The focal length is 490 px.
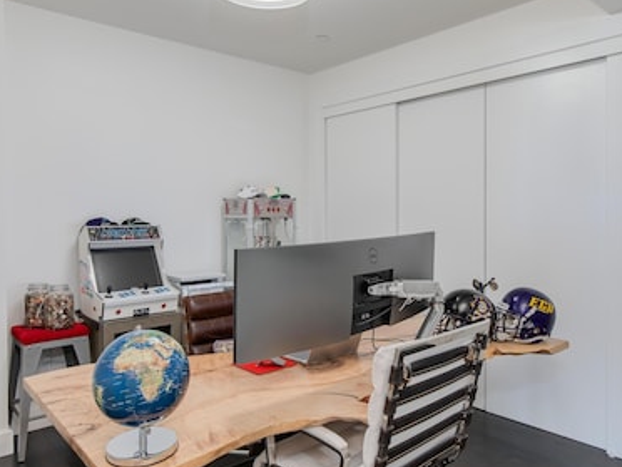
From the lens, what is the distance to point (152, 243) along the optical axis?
350 cm

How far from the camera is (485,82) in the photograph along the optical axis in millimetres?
3388

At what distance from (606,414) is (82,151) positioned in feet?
12.1

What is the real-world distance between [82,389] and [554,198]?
280 cm

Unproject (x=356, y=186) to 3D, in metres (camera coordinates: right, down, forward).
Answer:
(0.40, -0.41, 4.32)

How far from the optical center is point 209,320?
240 centimetres

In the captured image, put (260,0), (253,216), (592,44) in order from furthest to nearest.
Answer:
(253,216) > (592,44) > (260,0)

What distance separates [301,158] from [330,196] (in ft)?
1.61

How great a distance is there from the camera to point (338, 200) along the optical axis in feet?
14.8

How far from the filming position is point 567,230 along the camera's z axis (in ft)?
10.0

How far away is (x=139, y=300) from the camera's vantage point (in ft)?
10.3

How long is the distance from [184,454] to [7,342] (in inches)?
85.4

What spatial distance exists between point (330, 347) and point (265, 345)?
1.69 feet

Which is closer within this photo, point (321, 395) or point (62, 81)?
point (321, 395)

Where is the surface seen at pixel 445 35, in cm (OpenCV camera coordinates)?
(97, -143, 359)

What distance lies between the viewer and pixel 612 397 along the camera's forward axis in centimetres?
283

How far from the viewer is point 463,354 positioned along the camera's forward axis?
171cm

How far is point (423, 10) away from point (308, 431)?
2.74 meters

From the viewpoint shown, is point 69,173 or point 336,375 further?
point 69,173

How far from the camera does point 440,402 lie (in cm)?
169

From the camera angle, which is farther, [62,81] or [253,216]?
[253,216]

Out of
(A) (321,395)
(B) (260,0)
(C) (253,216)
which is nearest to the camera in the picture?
(A) (321,395)

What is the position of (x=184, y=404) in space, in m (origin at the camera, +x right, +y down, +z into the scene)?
(-0.43, 0.58, 1.68)
